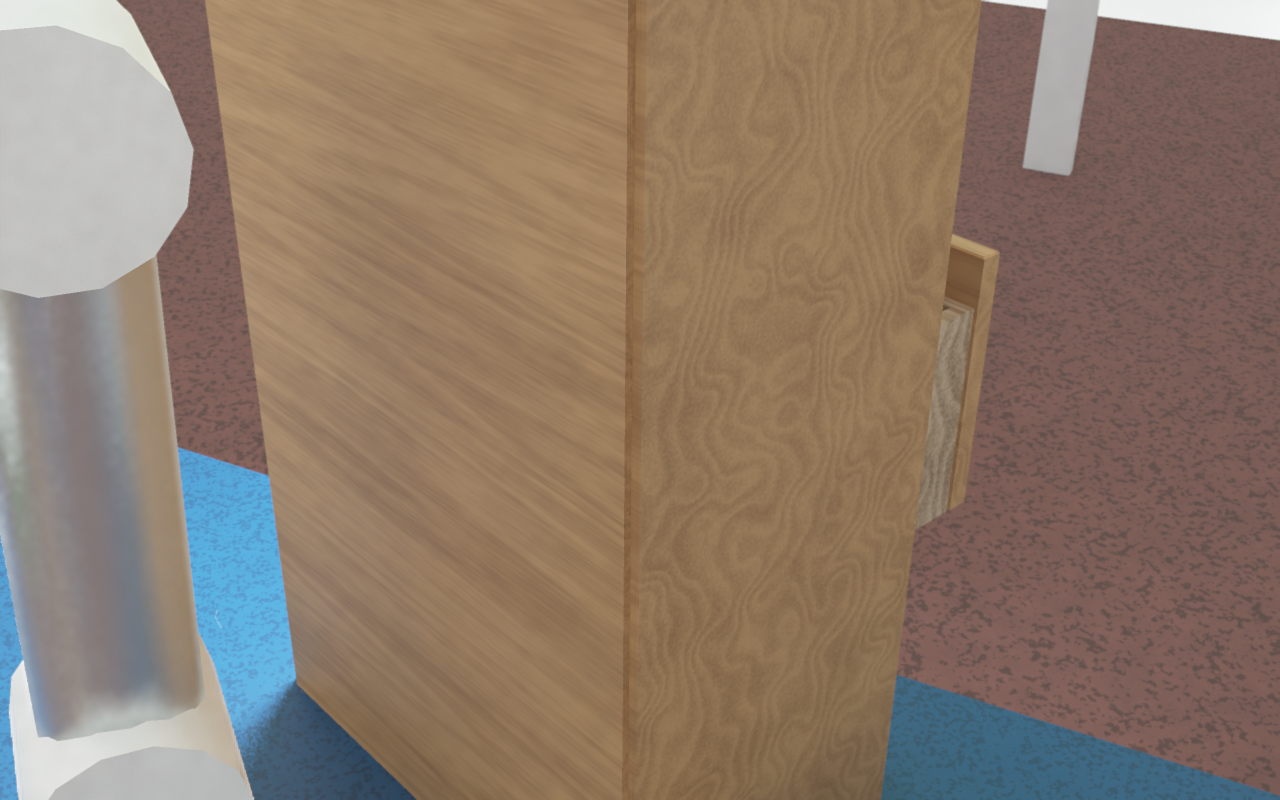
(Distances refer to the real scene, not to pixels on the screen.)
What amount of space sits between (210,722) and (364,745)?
0.202 m

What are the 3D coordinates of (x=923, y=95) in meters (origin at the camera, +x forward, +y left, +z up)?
(0.590, -0.112, 0.121)

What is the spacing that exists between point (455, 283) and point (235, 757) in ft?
0.766

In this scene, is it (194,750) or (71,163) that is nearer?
(71,163)

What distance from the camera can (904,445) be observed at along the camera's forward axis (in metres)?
0.682

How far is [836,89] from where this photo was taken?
55.2 cm

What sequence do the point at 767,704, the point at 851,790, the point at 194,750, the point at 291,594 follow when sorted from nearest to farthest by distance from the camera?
the point at 194,750 → the point at 767,704 → the point at 851,790 → the point at 291,594

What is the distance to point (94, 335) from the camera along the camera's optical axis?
54.5cm

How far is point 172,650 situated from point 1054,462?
6.716 ft

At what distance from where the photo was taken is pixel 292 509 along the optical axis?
81.6 centimetres

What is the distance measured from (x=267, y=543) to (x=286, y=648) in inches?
4.63

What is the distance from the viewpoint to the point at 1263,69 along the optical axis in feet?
14.319

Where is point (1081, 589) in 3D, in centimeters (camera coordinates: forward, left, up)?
(217.4, -64.5, -27.7)

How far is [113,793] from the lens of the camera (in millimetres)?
623

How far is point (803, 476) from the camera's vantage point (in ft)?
2.086

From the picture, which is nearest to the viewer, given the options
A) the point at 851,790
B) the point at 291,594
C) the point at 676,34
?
the point at 676,34

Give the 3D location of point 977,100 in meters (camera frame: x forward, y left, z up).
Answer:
(4.090, -0.928, 0.823)

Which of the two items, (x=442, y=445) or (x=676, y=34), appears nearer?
(x=676, y=34)

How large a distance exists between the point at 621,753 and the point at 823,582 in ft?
0.403

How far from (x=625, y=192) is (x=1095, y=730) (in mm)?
1606

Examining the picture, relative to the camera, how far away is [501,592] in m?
0.666

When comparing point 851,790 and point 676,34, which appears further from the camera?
point 851,790

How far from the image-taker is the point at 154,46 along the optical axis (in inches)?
174.61
